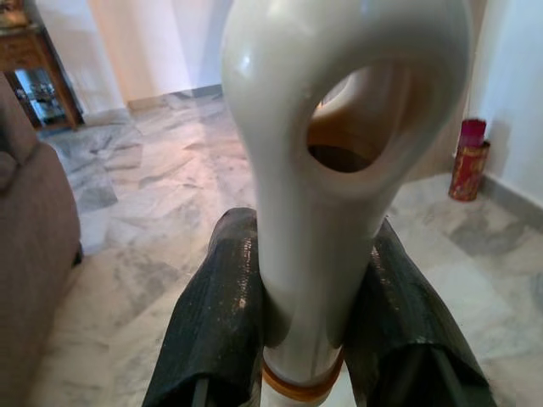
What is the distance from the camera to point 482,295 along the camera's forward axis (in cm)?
97.2

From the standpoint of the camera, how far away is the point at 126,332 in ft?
3.271

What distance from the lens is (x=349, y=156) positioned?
0.063 metres

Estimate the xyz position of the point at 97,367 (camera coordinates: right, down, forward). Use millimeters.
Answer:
(-469, 442, 922)

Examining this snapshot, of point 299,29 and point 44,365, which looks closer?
point 299,29

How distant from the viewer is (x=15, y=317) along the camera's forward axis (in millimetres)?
812

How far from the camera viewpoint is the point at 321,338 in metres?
0.071

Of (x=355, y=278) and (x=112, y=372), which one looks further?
(x=112, y=372)

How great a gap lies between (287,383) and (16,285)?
3.219 ft

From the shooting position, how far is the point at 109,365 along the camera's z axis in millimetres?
922

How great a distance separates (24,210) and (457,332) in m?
1.077

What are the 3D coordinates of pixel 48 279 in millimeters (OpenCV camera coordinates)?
(-613, 211, 942)

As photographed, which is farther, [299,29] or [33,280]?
[33,280]

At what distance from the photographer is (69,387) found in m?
0.886

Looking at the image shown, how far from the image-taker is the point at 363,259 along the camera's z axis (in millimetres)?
60

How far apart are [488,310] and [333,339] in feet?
3.511

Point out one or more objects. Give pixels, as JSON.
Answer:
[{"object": "broom handle", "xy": [339, 170]}]

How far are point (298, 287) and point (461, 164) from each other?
139.8cm
